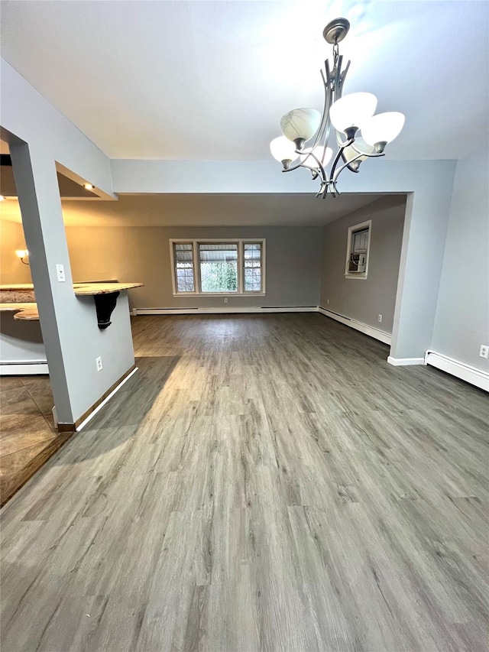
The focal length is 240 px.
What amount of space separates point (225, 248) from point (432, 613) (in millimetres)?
6669

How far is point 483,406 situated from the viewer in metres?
2.15

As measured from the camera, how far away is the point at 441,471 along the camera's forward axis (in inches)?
57.9

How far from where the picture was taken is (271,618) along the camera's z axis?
850 mm

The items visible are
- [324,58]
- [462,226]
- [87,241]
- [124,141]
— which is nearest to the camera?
[324,58]

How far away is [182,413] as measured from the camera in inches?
83.1

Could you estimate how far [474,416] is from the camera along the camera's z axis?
200 centimetres

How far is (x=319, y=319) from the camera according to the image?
5.95m

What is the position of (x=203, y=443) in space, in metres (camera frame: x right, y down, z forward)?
(-0.29, 0.84, 1.73)

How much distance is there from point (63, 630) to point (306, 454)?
1321 mm

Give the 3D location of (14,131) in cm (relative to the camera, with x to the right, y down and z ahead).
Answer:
(-131, -110, 137)

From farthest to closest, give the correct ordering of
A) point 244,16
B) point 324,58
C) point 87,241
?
1. point 87,241
2. point 324,58
3. point 244,16

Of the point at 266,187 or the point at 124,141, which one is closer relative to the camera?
the point at 124,141

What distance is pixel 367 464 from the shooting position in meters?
1.53

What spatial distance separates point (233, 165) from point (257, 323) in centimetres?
347

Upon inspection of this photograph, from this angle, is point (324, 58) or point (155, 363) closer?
point (324, 58)

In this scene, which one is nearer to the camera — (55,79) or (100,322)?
(55,79)

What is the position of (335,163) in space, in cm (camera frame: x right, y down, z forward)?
(56, -101, 150)

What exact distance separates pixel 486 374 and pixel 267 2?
326 centimetres

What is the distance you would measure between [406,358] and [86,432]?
11.6ft

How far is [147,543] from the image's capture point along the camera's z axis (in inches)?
42.9

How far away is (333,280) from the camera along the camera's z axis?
19.3 ft

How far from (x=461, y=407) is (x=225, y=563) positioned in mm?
2324
